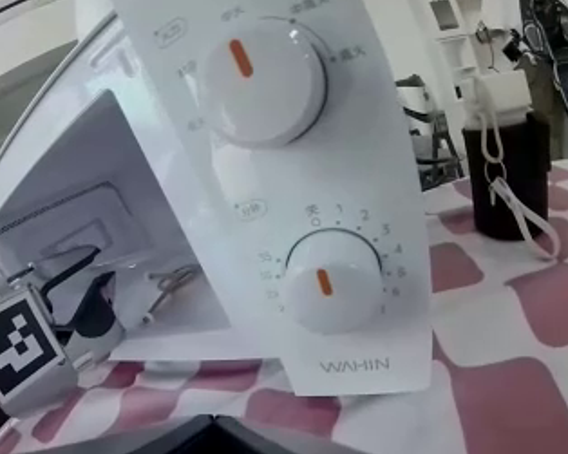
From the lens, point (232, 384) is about 19.4 cm away.
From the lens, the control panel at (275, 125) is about 8.2 cm away.
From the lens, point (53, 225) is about 31.7 cm away.
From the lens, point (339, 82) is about 8.9 cm away.
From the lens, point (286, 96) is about 7.8 cm away.
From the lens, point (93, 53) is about 12.5 cm away.
